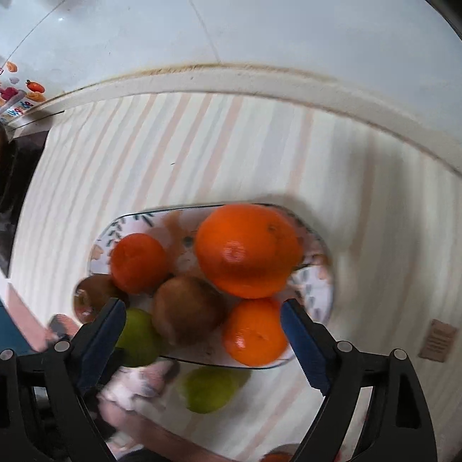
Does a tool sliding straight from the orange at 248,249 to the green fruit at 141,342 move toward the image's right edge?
no
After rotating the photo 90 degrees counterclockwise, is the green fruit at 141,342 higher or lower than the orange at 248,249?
lower
